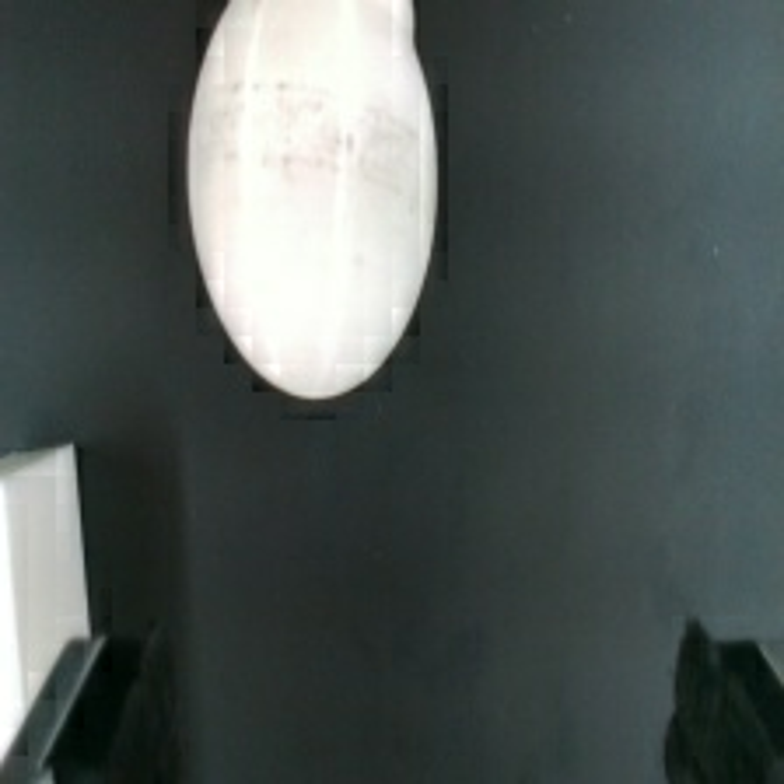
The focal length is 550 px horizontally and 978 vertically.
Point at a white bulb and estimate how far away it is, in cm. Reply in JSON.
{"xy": [313, 145], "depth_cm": 11.1}
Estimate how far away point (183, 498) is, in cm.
17.9
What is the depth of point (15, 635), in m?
0.152
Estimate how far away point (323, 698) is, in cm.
18.1
